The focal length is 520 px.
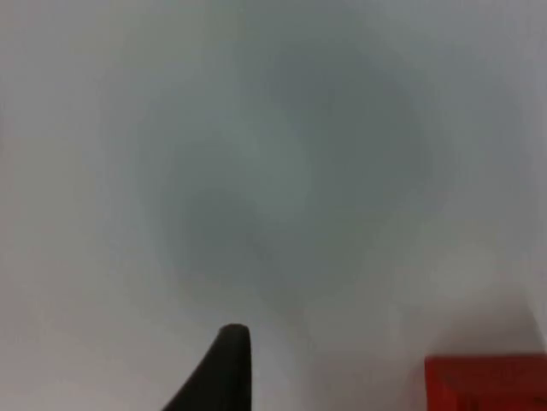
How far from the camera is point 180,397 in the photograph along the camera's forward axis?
0.084 meters

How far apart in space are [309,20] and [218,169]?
77 mm

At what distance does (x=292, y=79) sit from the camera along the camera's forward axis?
22.7 cm

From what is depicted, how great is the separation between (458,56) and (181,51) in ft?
0.393

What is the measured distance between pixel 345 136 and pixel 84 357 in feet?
0.477

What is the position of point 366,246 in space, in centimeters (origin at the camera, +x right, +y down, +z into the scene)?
(3.9, 1.1, 21.7)

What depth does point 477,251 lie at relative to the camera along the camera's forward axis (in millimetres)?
213

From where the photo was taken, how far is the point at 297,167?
223mm

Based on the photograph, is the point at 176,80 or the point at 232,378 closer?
the point at 232,378

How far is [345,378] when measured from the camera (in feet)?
0.698

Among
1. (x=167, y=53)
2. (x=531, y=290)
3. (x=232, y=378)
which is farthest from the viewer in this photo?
(x=167, y=53)

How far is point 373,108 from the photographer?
8.76 inches

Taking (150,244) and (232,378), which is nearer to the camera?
(232,378)

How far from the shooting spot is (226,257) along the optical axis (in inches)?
8.72

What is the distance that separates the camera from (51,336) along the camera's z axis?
0.225m

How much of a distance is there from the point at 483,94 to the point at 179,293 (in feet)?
0.500

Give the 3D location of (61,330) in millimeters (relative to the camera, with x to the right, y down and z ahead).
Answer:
(-90, 47, 225)

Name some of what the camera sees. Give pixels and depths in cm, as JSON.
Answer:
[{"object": "red block", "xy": [485, 382], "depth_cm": 18.7}]
